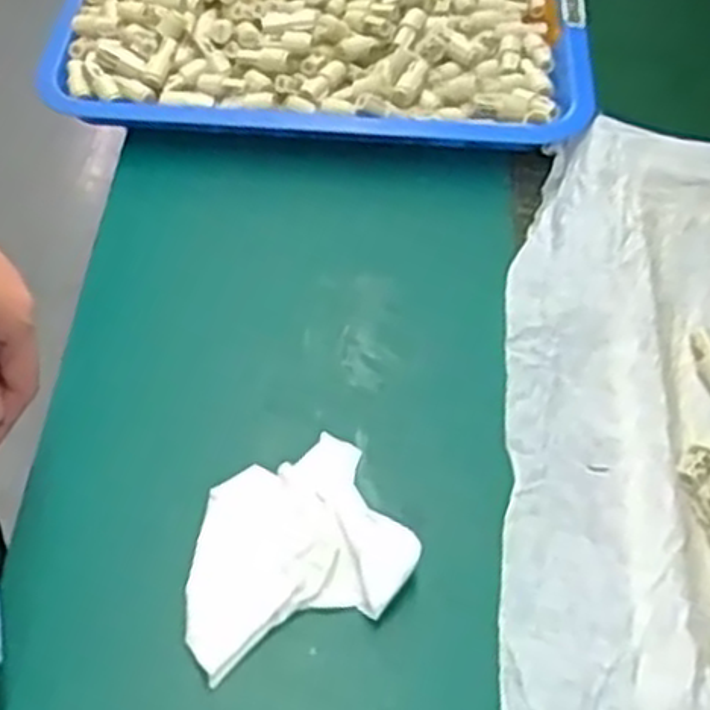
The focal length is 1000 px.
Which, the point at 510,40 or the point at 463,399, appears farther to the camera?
the point at 510,40

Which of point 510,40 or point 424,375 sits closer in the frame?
point 424,375

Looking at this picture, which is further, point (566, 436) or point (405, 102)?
point (405, 102)

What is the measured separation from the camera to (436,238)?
739 mm

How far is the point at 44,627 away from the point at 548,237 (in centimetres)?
41.7

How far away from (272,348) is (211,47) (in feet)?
0.908

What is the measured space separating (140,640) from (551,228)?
39.0 centimetres

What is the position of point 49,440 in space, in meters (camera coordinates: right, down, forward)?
(-0.195, 0.054, 0.628)

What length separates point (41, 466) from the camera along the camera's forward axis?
24.17 inches

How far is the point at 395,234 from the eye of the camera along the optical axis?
0.739m

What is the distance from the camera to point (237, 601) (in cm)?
57.3

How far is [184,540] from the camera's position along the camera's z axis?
599 mm

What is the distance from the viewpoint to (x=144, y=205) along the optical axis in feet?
2.404

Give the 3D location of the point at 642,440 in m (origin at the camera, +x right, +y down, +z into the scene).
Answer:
(0.166, 0.047, 0.631)

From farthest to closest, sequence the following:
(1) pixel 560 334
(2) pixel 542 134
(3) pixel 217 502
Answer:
(2) pixel 542 134 > (1) pixel 560 334 > (3) pixel 217 502

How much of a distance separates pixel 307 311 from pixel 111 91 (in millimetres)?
250

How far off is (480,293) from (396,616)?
9.13 inches

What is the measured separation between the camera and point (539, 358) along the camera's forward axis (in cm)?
66.8

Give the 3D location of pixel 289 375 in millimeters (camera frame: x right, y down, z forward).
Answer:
(-44, 12, 661)

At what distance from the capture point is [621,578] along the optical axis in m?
0.593

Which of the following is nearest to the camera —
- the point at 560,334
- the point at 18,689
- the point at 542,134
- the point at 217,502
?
the point at 18,689

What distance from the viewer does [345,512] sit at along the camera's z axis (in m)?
0.603

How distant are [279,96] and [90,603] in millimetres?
404
